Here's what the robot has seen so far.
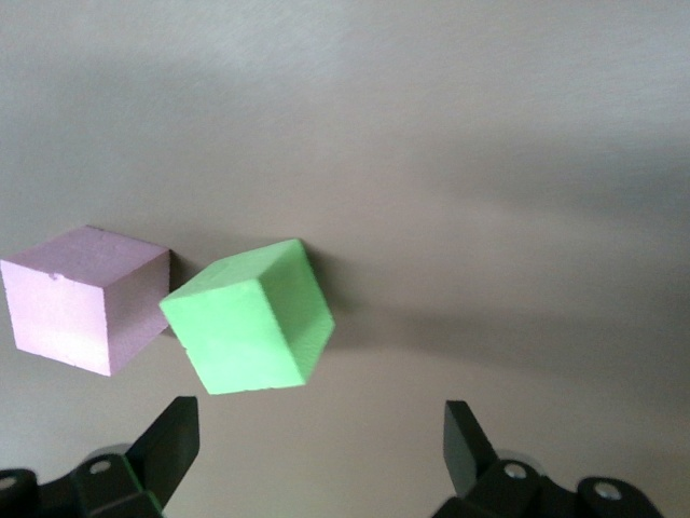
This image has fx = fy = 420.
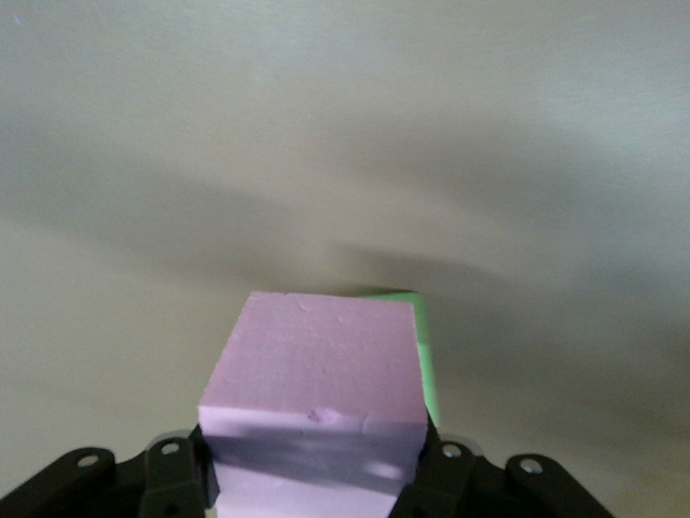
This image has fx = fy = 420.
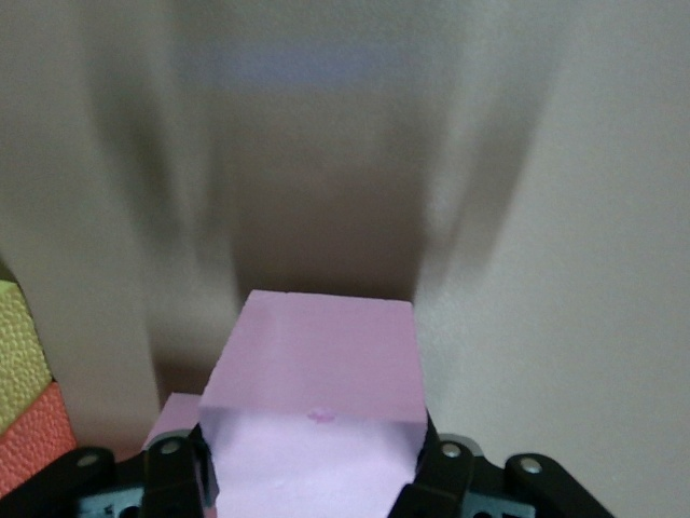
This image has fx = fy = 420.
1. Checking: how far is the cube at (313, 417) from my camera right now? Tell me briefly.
Roughly 0.108 meters.
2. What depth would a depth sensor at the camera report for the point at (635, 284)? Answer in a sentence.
The depth is 0.157 meters.
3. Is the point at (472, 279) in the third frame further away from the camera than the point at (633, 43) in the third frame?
yes
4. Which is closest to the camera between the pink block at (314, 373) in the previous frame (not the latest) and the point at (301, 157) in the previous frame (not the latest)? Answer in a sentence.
The pink block at (314, 373) in the previous frame (not the latest) is nearer the lens.
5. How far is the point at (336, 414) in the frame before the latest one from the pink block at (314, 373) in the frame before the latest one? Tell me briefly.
About 0.016 meters, straight-line.
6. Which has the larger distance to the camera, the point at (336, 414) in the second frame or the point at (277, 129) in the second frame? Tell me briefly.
The point at (277, 129) in the second frame.
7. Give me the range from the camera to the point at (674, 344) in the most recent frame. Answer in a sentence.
That's 0.169 meters.
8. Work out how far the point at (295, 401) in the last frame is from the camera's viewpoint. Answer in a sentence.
I'd estimate 0.111 meters.
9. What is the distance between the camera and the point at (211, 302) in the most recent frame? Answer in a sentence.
It's 0.175 meters away.
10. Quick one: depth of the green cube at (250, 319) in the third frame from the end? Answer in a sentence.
The depth is 0.200 meters.
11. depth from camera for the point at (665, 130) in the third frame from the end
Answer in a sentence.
It's about 0.190 meters away.
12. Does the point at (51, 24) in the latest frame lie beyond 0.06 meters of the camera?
yes
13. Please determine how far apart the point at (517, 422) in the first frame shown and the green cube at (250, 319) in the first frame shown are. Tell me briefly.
Roughly 0.184 meters in a straight line.
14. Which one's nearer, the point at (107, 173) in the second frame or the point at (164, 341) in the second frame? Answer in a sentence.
That would be the point at (107, 173) in the second frame.
